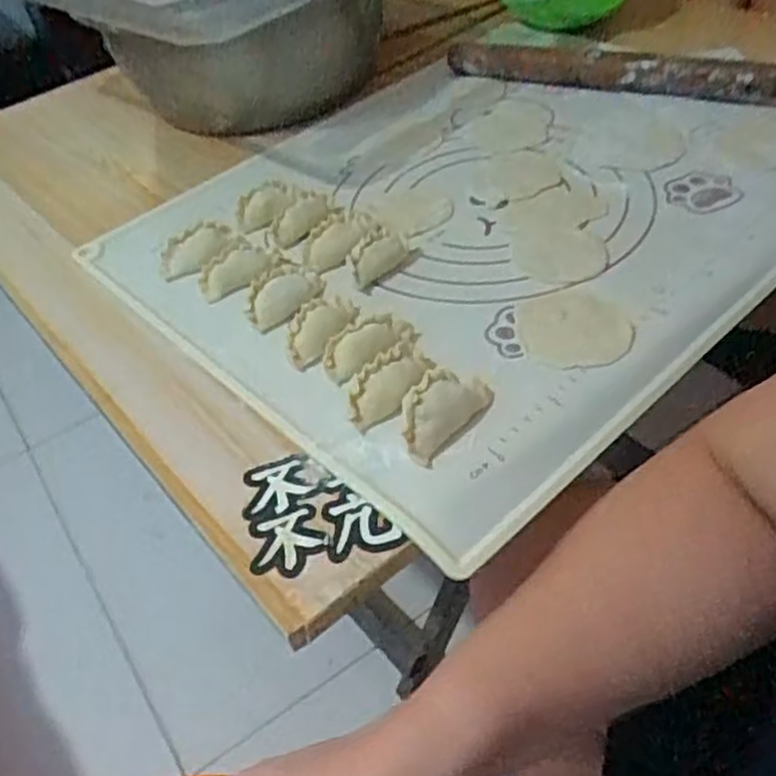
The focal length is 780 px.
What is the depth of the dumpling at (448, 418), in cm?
40.9
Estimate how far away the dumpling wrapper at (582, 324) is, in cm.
46.1
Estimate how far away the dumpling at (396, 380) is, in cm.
42.9
